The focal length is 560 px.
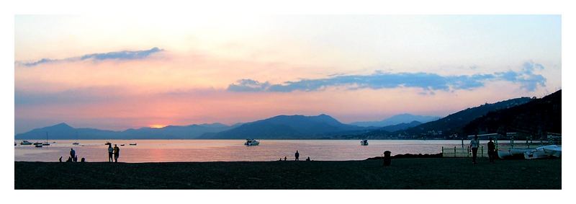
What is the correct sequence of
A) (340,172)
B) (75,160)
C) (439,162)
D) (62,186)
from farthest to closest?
(75,160)
(439,162)
(340,172)
(62,186)

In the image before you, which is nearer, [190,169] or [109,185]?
[109,185]

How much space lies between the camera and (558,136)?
61906 millimetres

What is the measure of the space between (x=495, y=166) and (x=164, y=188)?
16.1 m

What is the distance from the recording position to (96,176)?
22.8 meters

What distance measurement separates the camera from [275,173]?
24297mm

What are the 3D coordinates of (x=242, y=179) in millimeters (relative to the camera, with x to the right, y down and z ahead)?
(-1803, 3067, 22125)

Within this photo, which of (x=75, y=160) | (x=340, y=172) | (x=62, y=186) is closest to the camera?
(x=62, y=186)

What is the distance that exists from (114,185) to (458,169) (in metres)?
15.4

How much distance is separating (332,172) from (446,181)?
5.68m

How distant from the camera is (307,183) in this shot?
20.9 metres

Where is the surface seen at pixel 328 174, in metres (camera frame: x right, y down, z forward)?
(1.77, 3.13, 24.36)

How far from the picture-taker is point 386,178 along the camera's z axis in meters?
22.3

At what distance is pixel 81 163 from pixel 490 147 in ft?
69.6

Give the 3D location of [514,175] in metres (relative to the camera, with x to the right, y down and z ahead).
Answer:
(8.99, 2.92, 22.28)

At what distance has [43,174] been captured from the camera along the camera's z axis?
2264cm

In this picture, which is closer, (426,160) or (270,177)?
(270,177)

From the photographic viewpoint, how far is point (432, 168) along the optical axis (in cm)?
2672

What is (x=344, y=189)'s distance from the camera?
1892 cm

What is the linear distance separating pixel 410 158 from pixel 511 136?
41.5 ft

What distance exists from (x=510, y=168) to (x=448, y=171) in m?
3.14

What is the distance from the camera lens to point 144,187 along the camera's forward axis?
769 inches

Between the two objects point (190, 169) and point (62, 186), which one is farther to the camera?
point (190, 169)
